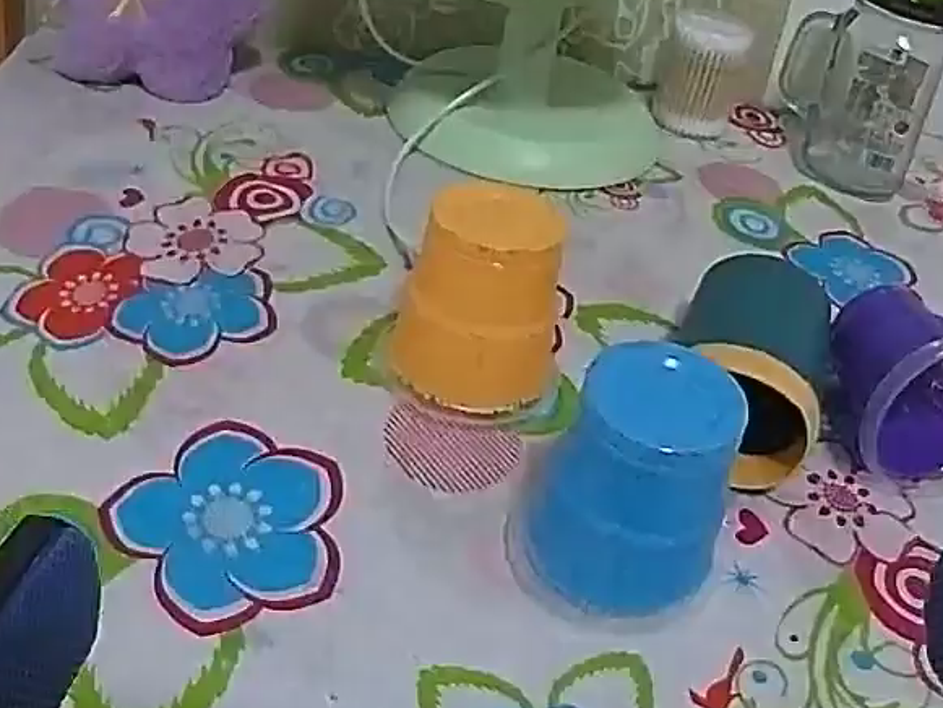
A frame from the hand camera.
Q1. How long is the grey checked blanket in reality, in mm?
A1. This image doesn't seem to have a grey checked blanket in it.

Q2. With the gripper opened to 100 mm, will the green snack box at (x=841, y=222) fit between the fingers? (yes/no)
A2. I can't answer that: there isn't a green snack box in the photo.

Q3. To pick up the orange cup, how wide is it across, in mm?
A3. Approximately 61 mm.

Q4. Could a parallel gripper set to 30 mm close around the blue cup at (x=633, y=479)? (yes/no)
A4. No.

